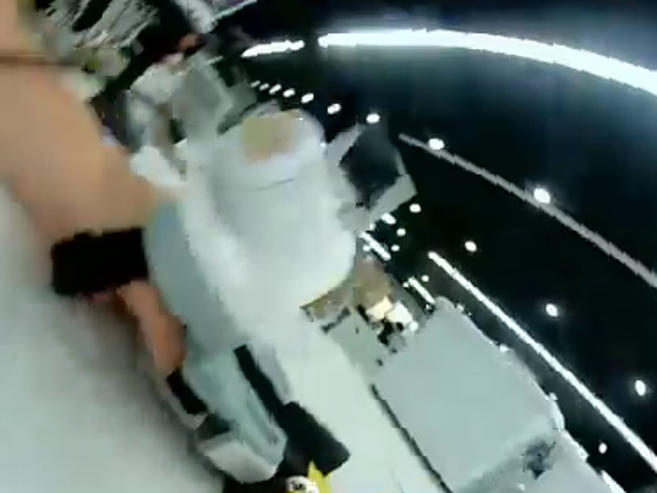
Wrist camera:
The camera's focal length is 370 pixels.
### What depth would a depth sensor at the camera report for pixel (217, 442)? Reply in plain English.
0.14 m, roughly.

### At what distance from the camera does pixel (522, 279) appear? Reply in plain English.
4.36 m, roughly.

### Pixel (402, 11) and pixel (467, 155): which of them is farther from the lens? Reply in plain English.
Probably pixel (467, 155).

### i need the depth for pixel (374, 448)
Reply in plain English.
Depth: 0.45 m.

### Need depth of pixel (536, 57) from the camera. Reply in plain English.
Around 1.79 m.

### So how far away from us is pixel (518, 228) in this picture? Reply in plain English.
I'd estimate 3.94 m.

